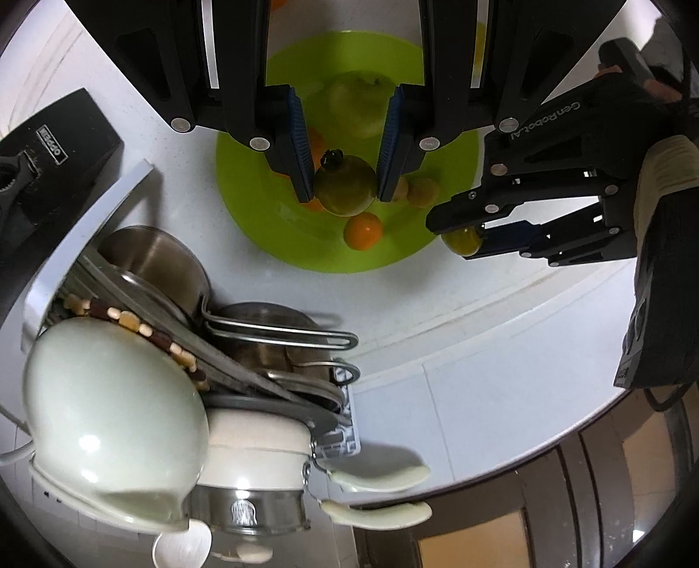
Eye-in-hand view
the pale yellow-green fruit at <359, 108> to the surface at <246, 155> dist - 98 mm
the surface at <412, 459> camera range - 305 mm
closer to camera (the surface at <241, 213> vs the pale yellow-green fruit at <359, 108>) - the pale yellow-green fruit at <359, 108>
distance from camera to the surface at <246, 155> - 189 mm
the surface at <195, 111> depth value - 61 mm
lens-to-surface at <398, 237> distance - 265 mm
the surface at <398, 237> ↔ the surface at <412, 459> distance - 310 mm
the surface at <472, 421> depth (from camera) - 307 mm
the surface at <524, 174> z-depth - 91 mm
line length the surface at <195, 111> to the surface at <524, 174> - 125 mm
